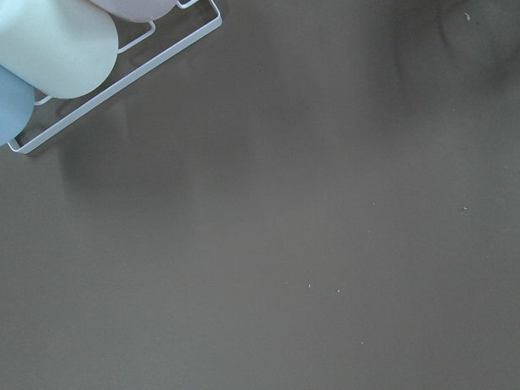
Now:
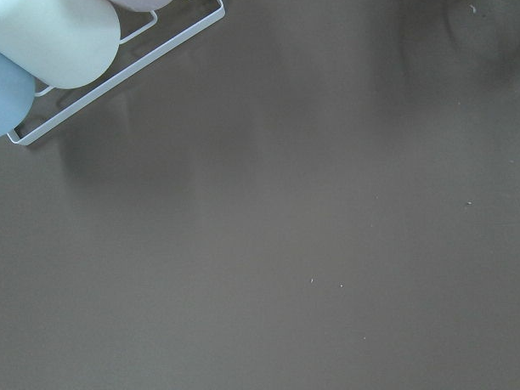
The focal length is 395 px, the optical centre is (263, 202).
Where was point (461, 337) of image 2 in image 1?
[458, 342]
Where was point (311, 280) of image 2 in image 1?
[308, 286]
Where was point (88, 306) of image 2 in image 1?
[88, 312]
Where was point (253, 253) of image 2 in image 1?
[251, 259]
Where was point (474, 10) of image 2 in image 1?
[468, 18]
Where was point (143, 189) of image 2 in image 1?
[141, 195]
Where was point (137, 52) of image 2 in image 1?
[136, 60]
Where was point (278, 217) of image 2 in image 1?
[275, 223]
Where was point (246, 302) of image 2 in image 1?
[244, 307]
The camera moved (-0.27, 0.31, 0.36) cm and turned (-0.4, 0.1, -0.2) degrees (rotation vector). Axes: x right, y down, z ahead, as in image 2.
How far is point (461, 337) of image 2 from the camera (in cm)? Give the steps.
Same point in image 1: (458, 342)
Lens distortion: small
Without the rotation = (458, 342) rotated by (0.4, -0.1, 0.2) degrees = (456, 339)
Shift in x = 456 - 461 = -5 px, too small to triangulate
Depth ≈ 35.5 cm
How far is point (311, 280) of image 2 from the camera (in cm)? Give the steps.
Same point in image 1: (308, 286)
Lens distortion: small
Without the rotation = (308, 286) rotated by (0.4, -0.1, 0.2) degrees = (307, 283)
Shift in x = 307 - 311 = -4 px, too small to triangulate
Depth ≈ 36.0 cm
